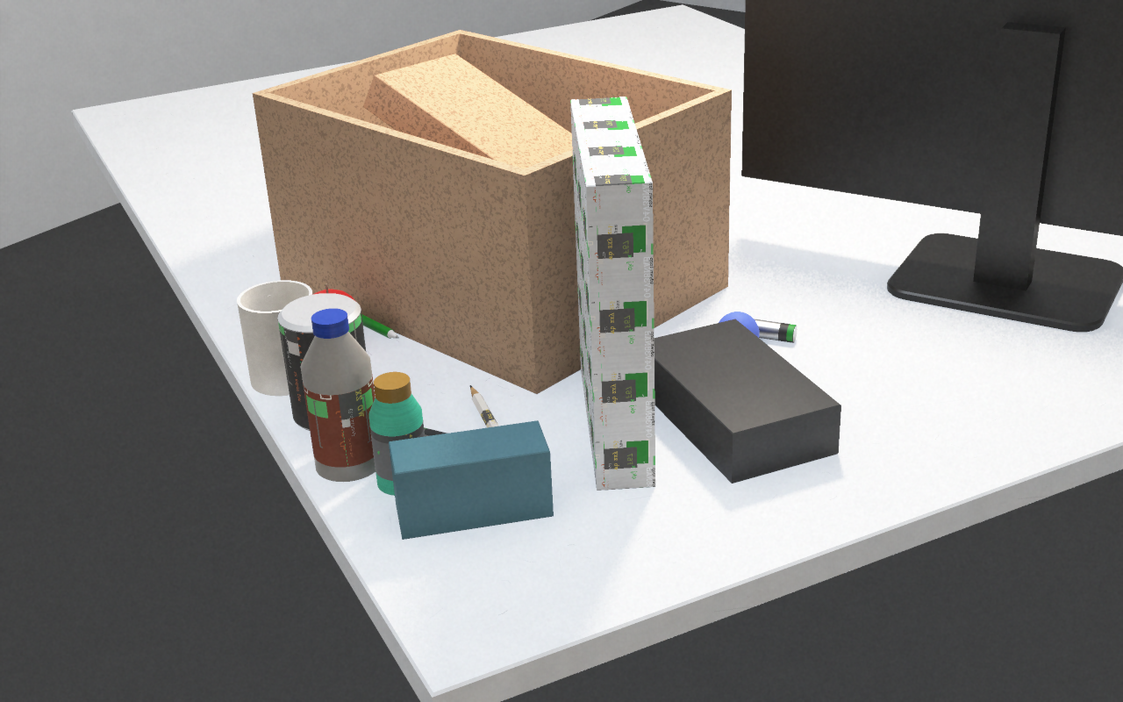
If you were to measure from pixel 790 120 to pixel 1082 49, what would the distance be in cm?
31.4

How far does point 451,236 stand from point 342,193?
0.531 feet

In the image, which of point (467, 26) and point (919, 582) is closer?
point (919, 582)

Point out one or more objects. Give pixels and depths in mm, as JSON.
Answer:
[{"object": "box", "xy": [615, 290], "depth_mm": 1066}, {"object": "monitor", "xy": [954, 135], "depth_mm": 1423}]

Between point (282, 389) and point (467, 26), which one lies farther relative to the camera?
point (467, 26)

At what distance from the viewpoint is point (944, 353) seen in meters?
1.339

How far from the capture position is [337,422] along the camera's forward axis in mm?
1152

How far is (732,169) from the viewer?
180.0cm

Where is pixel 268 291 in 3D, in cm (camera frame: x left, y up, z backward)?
(28.6, 5.8, -133.7)

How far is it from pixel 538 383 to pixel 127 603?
1.121m

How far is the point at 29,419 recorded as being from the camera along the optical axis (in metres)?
2.649

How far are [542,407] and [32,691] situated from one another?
43.22 inches

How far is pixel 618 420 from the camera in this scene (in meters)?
1.121

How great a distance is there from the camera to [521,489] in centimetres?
110.3

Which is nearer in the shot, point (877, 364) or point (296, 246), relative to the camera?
point (877, 364)

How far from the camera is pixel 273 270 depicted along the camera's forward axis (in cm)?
157.6

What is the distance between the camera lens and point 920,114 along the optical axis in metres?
1.431

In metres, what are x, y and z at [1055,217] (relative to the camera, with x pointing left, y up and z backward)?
(-0.506, 0.137, -1.407)
